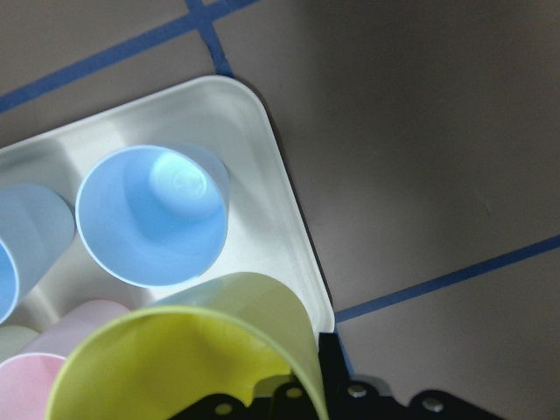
Query: How far does the camera sit from point <276, 173>? (Unit: meters) Roughly is fine.
Result: 0.28 metres
Query: Find the distance between point <490, 315> and the camera. (Unit: meters) Roughly is fine.
Result: 0.32 metres
Query: How much distance separates the camera from point <15, 196>? (Unit: meters) Roughly is fine.
Result: 0.25 metres
Query: Could you tell me how far apart point <185, 346> and point <514, 227> really are? (Unit: meters) Roughly is fine.
Result: 0.25 metres
Query: How far into the scene is point <98, 349>, counting from the camera? (Unit: meters) Roughly is fine.
Result: 0.15 metres
